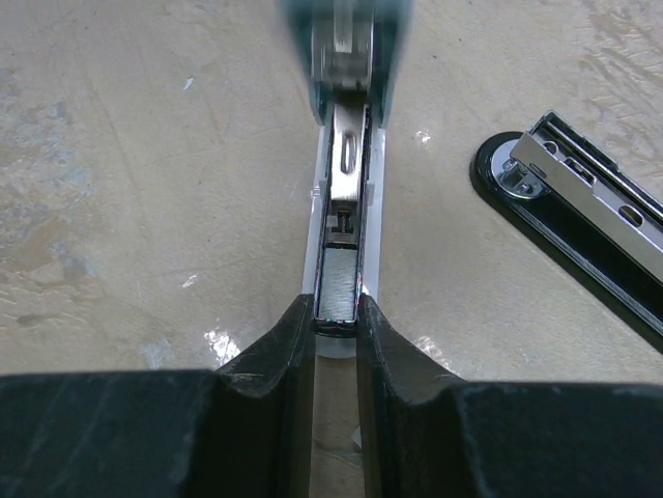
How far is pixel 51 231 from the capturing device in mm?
184

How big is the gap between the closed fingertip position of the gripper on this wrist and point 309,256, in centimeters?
2.9

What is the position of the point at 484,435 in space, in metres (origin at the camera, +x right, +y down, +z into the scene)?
(0.011, 0.014, 0.031)

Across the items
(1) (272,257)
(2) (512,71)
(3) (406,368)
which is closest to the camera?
(3) (406,368)

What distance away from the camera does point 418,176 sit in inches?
7.18

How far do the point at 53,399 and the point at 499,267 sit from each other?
0.533 ft

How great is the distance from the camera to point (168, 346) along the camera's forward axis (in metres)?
0.166

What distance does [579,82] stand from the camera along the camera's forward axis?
0.193 meters

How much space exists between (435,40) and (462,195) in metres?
0.087

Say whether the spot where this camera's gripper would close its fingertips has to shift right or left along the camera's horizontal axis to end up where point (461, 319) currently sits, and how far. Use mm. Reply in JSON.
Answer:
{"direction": "right", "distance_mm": 50}

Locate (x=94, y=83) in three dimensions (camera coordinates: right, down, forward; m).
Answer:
(-0.127, -0.089, 0.209)

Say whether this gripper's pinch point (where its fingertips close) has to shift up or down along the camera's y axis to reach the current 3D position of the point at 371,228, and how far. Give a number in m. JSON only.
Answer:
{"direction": "up", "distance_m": 0.029}

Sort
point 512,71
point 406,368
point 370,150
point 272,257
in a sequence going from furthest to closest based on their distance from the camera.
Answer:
point 512,71 > point 272,257 > point 370,150 > point 406,368

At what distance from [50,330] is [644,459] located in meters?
0.203

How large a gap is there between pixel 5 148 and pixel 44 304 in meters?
0.087

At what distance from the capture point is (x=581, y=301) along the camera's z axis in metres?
0.162

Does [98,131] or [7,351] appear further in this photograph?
[98,131]

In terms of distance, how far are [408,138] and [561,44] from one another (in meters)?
0.095

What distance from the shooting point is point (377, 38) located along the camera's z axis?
13.2cm

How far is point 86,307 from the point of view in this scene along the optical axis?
17.3 centimetres

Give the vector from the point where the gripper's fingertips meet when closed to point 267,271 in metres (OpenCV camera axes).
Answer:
(-0.029, -0.011, 0.024)

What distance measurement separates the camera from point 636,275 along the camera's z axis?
154mm

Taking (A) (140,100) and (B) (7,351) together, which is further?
(A) (140,100)

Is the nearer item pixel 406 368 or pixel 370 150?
pixel 406 368

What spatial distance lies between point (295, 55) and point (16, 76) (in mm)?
149

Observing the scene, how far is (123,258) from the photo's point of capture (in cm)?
17.8

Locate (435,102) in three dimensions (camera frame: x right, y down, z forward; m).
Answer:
(0.046, -0.073, 0.194)
